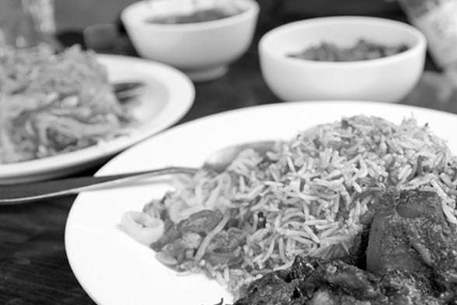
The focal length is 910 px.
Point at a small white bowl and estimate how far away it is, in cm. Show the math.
Position in the image: (339, 72)
Opposite edges: (259, 61), (424, 60)
Size in the image = sqrt((424 - 259)^2 + (61 - 60)^2) = 165 px
True size ≈ 11.5 cm
Depth = focal length * true size / size in the image = 910 * 11.5 / 165 = 63.4 cm
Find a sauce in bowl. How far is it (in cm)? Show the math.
Position in the image: (349, 53)
Opposite edges: (290, 54), (408, 48)
Size in the image = sqrt((408 - 290)^2 + (54 - 48)^2) = 118 px
True size ≈ 8.6 cm
Depth = focal length * true size / size in the image = 910 * 8.6 / 118 = 66.3 cm
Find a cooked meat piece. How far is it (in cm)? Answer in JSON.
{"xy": [359, 295], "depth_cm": 39.3}
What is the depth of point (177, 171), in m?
0.522
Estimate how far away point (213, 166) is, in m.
0.537
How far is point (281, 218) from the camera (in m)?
0.472
